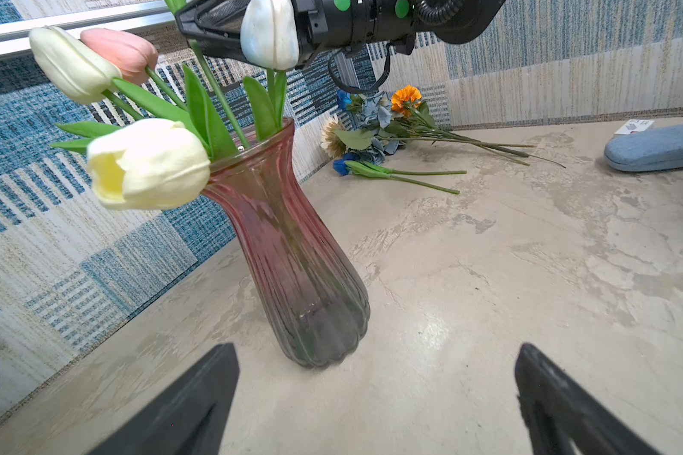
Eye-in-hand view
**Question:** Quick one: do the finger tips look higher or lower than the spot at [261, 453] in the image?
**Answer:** In the image, the finger tips appear higher than the spot at [261, 453].

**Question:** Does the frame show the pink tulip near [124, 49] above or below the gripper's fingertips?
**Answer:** The pink tulip near [124, 49] appears above the gripper's fingertips in the frame.

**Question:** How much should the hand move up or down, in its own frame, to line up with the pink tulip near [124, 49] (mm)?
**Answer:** Shift 83 millimeters up.

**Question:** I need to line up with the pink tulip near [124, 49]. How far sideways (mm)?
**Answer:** It's 173 millimeters left.

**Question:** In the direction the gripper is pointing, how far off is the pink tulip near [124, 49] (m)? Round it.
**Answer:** Roughly 0.17 meters.

